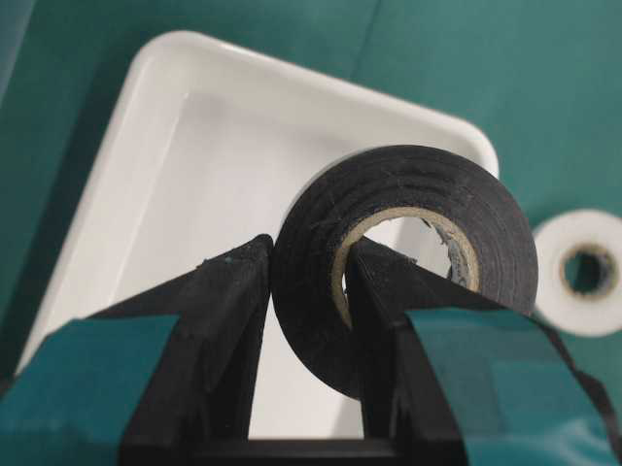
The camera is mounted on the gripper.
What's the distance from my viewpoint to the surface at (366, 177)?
Approx. 5.7 in

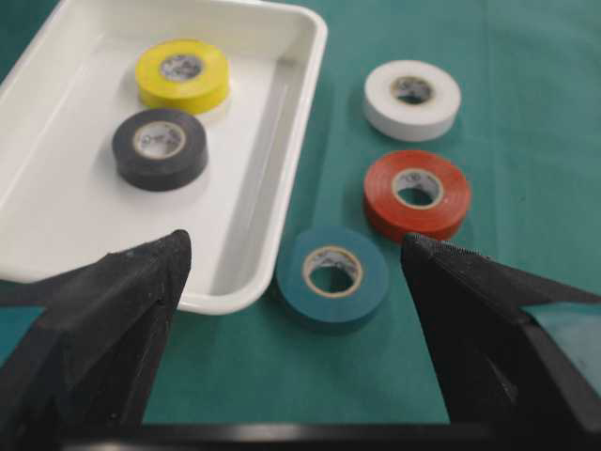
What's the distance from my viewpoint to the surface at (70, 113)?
Approx. 18.4 in

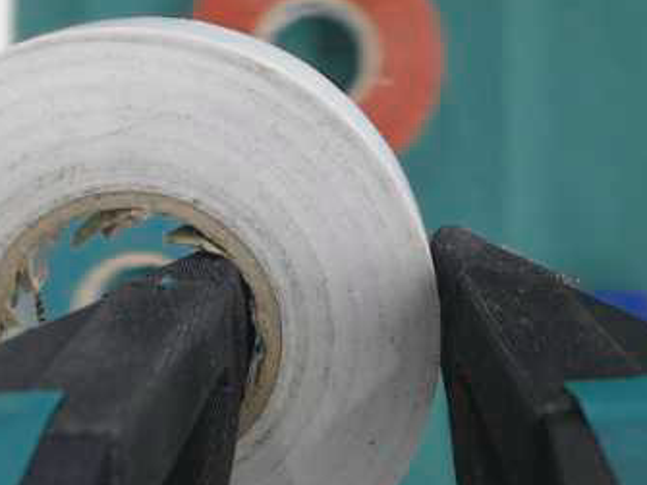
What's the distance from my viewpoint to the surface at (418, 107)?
Approx. 14.1 in

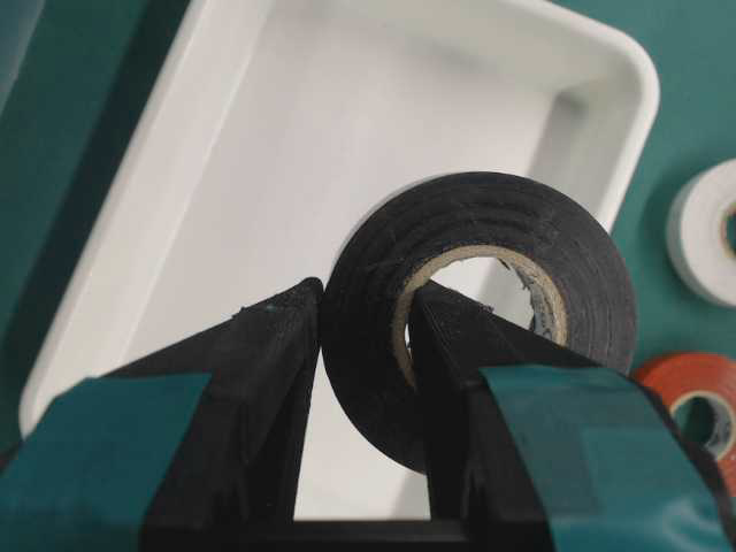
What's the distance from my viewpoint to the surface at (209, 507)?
Approx. 3.0 in

